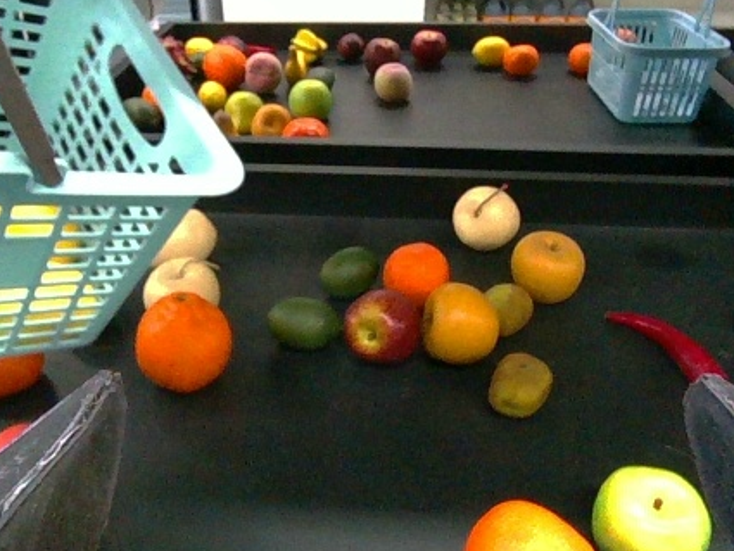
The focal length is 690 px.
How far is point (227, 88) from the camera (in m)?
1.551
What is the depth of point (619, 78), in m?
1.407
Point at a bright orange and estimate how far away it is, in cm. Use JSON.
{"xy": [183, 342], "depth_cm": 67.0}
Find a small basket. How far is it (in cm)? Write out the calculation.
Pixel: (662, 63)
Edge pixels: (591, 50), (729, 50)
Size in pixels = 729 − 591 = 138 px
Real size ≈ 28.5 cm
Depth = focal length × real size ÷ size in pixels = 690 × 28.5 ÷ 138 = 142.5 cm
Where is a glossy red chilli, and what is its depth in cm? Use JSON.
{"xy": [665, 342], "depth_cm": 74.6}
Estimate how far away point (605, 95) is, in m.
1.498
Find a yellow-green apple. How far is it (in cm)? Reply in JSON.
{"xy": [650, 522], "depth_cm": 51.2}
